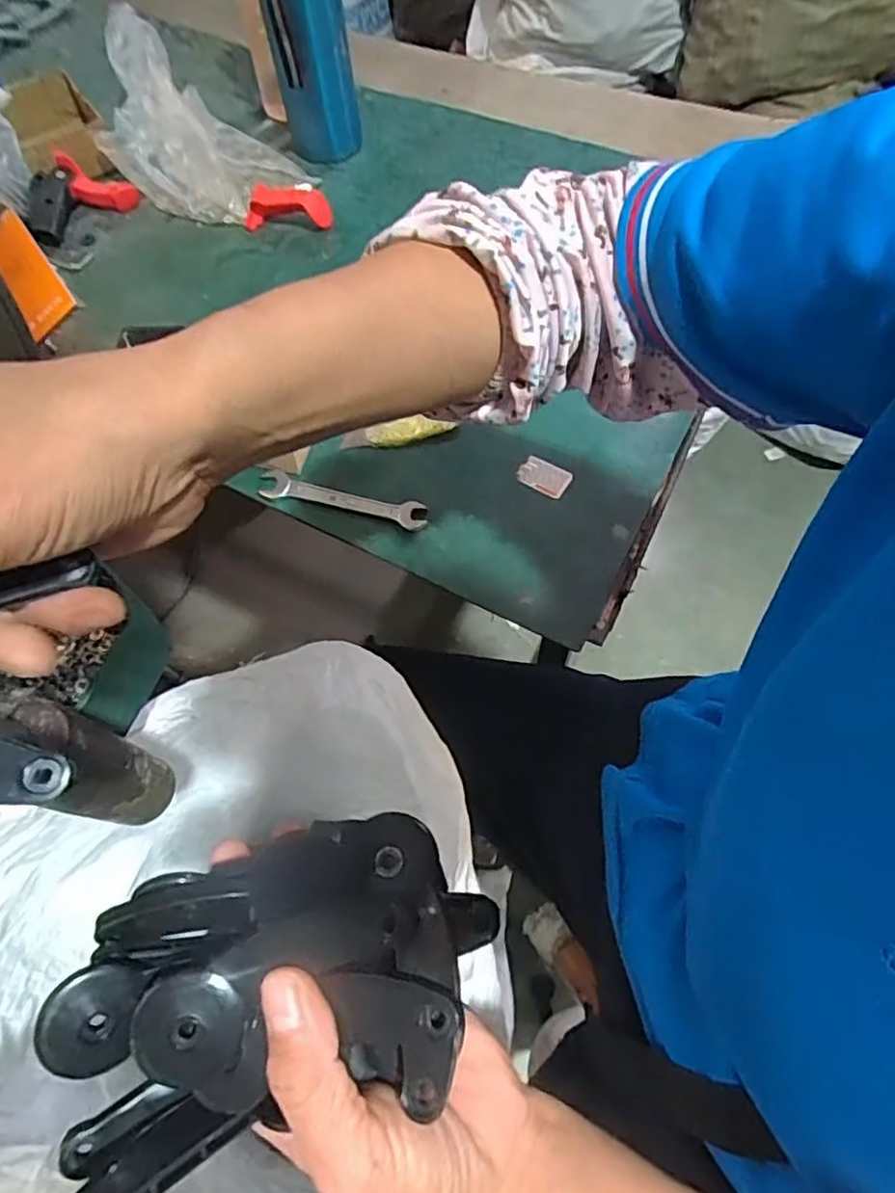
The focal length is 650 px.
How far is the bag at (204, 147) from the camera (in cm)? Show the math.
Edge pixels: (112, 4), (309, 191)
Actual size ≈ 26.3 cm
Size in pixels = √((309 − 112)² + (191 − 4)²) = 272 px
Distance from the camera = focal length × actual size / size in pixels = 650 × 26.3 / 272 = 62.8 cm
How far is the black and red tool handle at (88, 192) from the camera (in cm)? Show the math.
Edge pixels: (32, 233), (133, 185)
Actual size ≈ 10.7 cm
Size in pixels = √((133 − 32)² + (233 − 185)²) = 112 px
Distance from the camera = focal length × actual size / size in pixels = 650 × 10.7 / 112 = 62.1 cm
